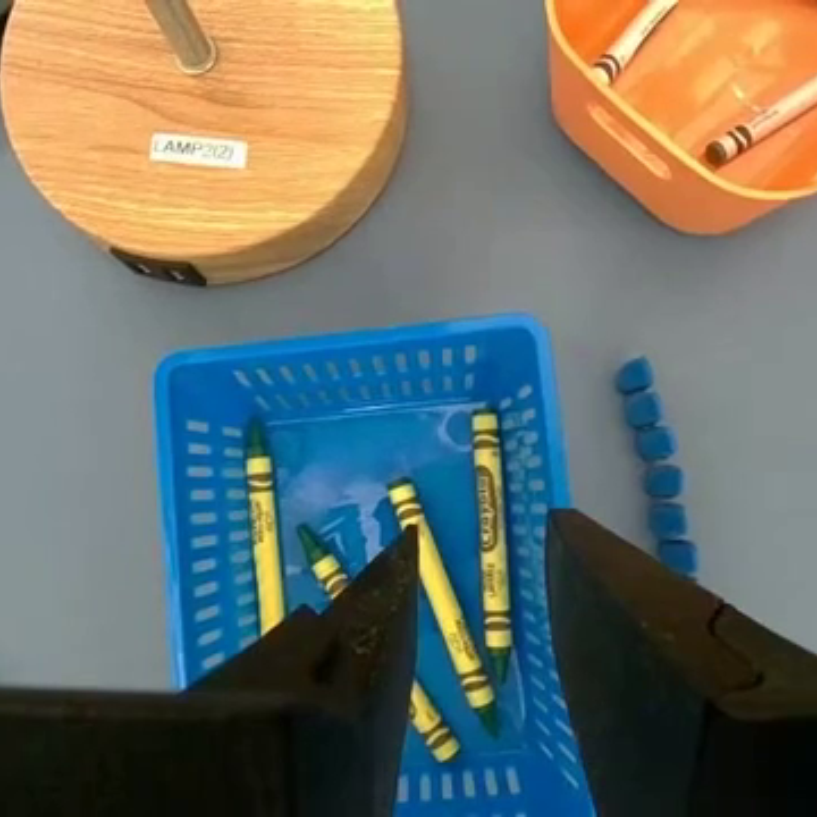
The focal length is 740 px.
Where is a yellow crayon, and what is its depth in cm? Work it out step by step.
Location: (445, 609)
Opposite edges: (396, 481), (496, 735)
Size in pixels = sqrt((496 - 396)^2 + (735 - 481)^2) = 273 px
True size: about 9.0 cm
Distance = focal length * true size / size in pixels = 740 * 9.0 / 273 = 24.4 cm
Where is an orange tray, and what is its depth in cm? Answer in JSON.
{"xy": [734, 53], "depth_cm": 26.6}
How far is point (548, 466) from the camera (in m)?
0.202
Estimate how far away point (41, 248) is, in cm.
27.5
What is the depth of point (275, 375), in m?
0.223
